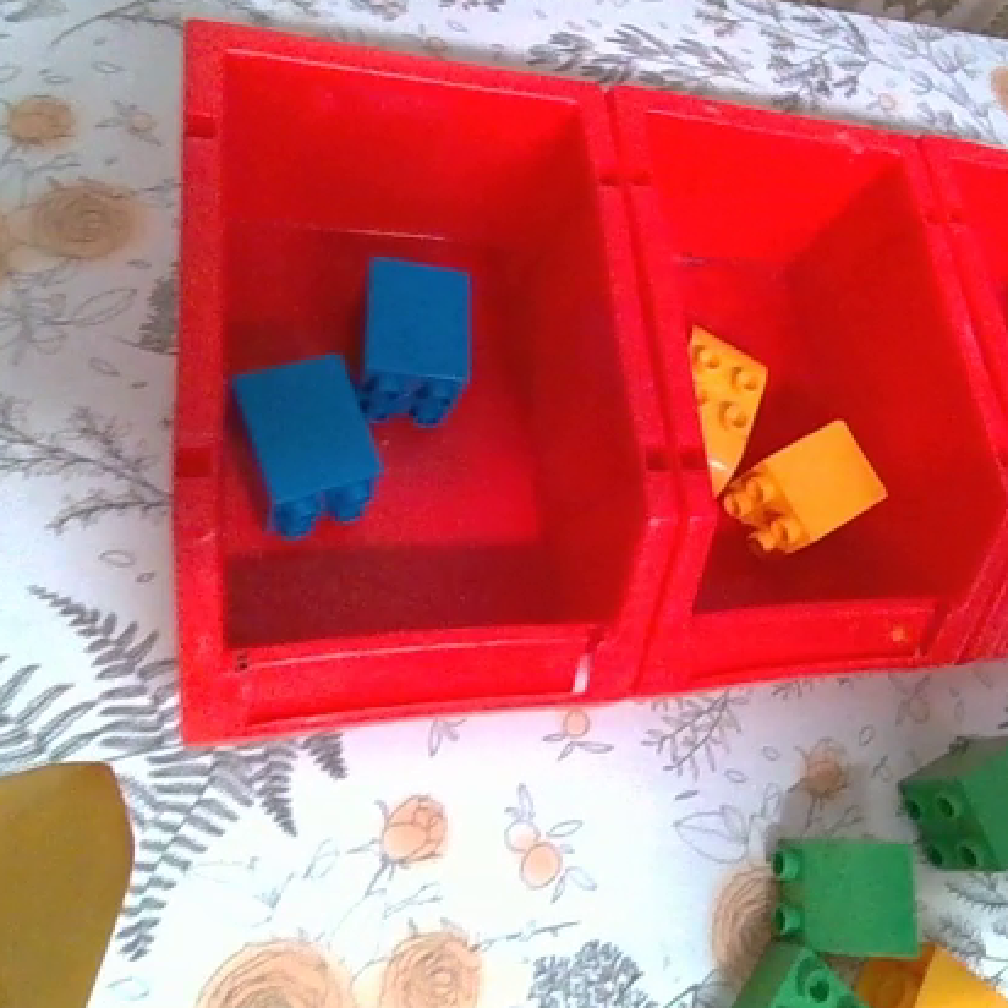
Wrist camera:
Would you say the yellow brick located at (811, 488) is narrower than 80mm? Yes.
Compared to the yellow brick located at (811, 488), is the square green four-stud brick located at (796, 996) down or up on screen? down
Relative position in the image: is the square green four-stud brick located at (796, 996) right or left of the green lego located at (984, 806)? left
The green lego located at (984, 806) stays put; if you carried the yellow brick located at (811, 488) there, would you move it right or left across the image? right
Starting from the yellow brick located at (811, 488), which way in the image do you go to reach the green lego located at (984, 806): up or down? down
